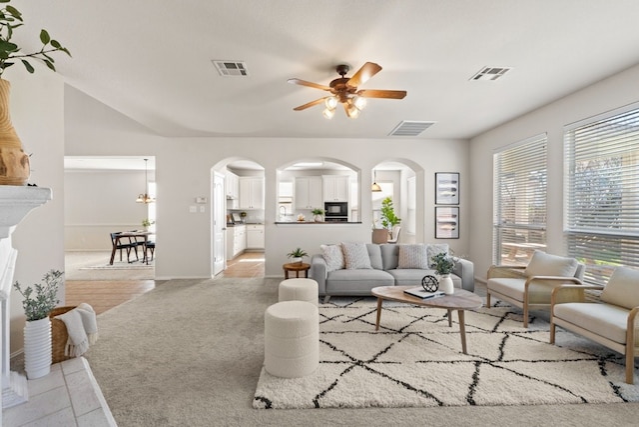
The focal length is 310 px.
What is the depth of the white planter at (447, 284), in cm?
326.2
